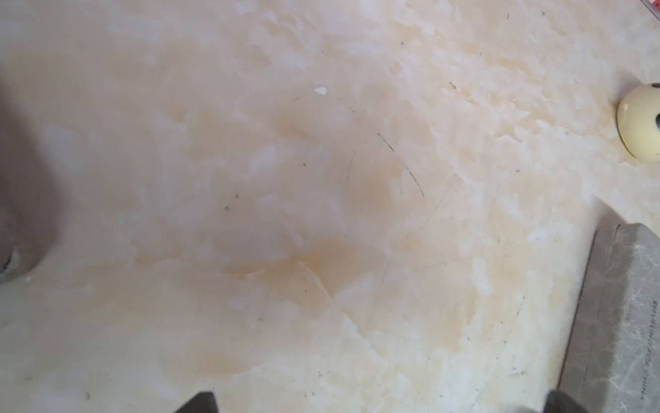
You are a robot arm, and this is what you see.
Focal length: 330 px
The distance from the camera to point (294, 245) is 7.0 inches.
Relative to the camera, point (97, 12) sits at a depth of 6.9 inches.
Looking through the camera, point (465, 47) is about 9.5 inches away.
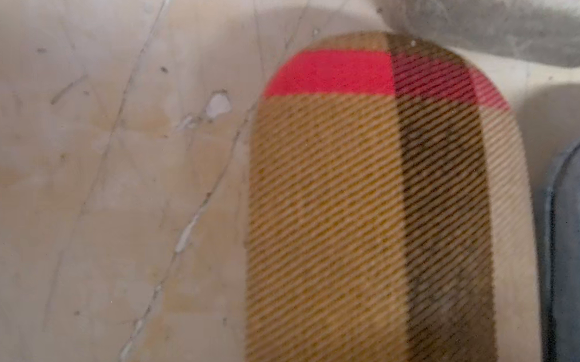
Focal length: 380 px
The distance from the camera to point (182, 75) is 4.4 inches.
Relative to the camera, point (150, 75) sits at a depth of 4.4 inches.
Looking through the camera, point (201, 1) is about 4.4 inches away.
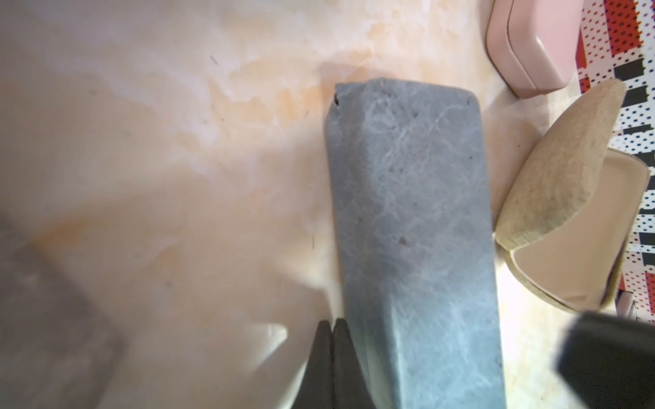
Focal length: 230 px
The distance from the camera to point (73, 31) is 2.5 inches.
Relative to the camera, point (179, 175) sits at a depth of 2.9 inches.
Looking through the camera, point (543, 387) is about 8.0 inches away.
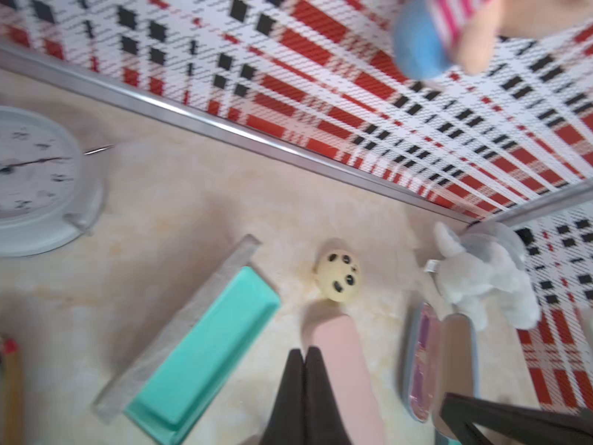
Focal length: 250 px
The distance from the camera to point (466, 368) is 13.7 inches.
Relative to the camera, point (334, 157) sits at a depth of 19.4 inches.
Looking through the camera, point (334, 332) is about 12.2 inches away.
